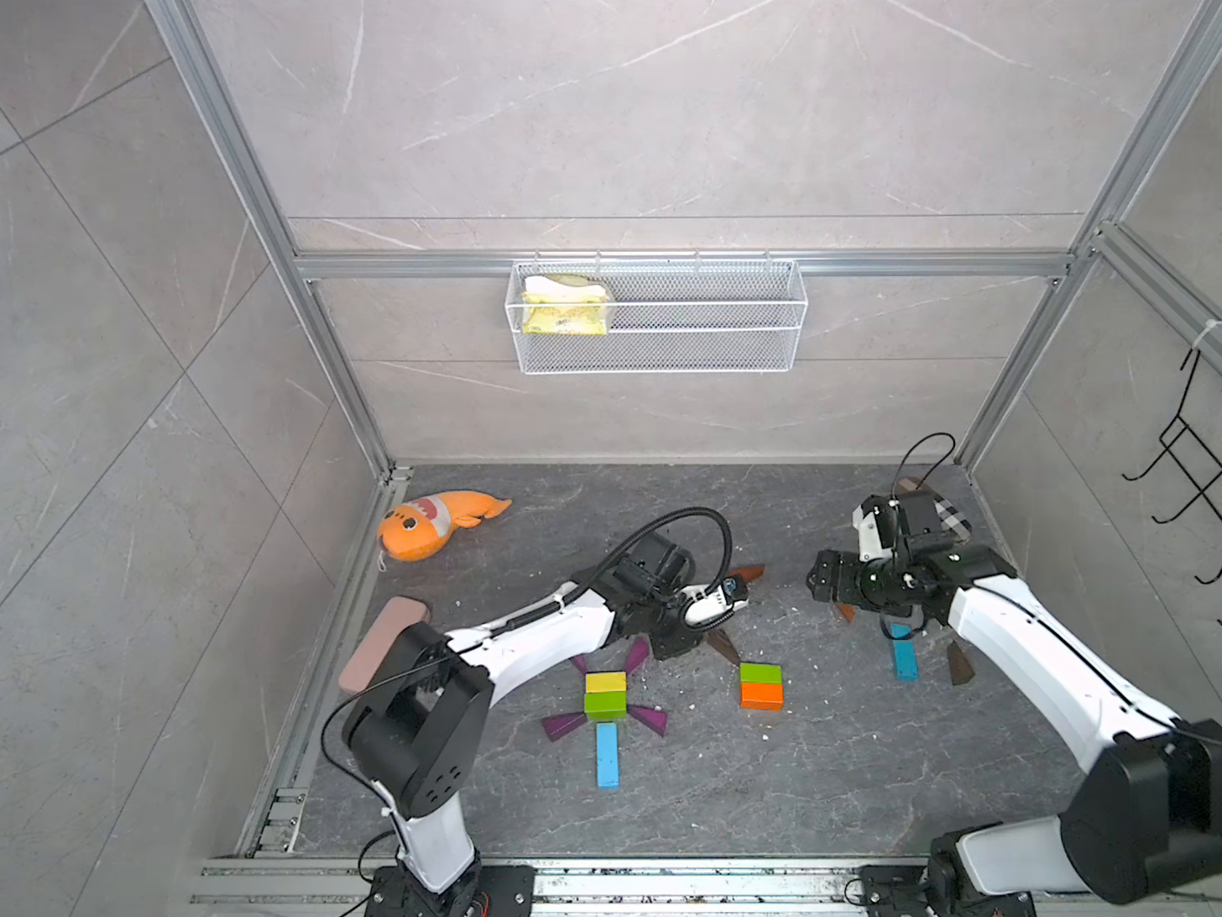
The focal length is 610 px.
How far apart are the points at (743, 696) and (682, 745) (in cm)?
11.2
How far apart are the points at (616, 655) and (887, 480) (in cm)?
64.8
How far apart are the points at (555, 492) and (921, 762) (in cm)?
75.9
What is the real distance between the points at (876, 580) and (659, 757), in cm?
39.3
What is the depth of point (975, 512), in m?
1.164
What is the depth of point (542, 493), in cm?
118.4
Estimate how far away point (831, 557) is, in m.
0.788
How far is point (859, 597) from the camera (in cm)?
76.4
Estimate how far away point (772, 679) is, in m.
0.911
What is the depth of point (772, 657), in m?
0.964
